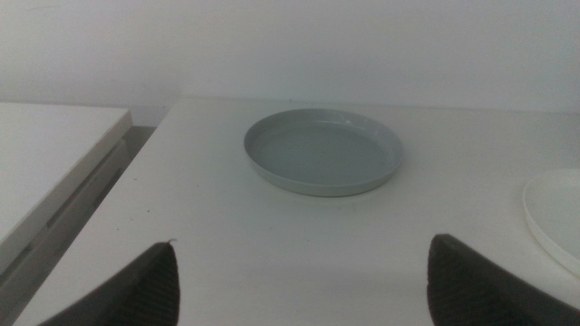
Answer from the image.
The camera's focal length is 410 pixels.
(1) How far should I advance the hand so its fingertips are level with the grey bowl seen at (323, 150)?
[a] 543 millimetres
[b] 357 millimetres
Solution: b
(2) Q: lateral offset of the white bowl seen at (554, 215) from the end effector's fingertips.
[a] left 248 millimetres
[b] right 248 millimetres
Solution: b
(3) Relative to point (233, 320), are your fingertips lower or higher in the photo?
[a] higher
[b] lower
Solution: a
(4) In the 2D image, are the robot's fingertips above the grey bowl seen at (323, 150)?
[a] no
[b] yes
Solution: a
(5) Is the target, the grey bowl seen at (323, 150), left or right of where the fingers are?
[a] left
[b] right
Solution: b
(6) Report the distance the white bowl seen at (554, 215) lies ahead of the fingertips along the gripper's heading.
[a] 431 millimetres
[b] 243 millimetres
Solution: b
